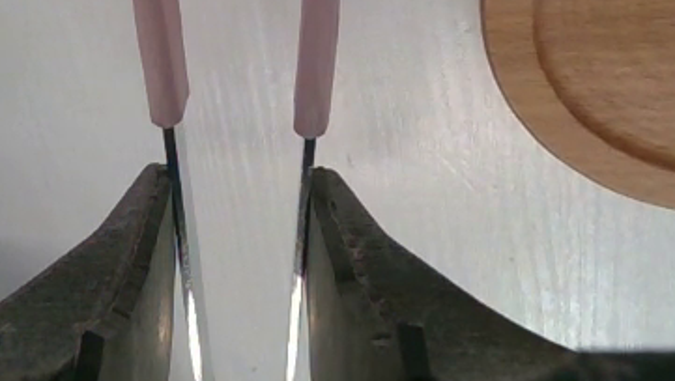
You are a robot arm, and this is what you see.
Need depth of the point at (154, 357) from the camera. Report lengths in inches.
3.8 inches.
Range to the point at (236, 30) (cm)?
18.8 centimeters.
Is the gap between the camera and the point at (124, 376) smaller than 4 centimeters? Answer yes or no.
No.
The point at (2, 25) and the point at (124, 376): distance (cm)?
16.4 centimeters.
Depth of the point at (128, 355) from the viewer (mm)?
76 millimeters.
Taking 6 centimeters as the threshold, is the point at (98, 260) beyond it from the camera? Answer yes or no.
Yes.
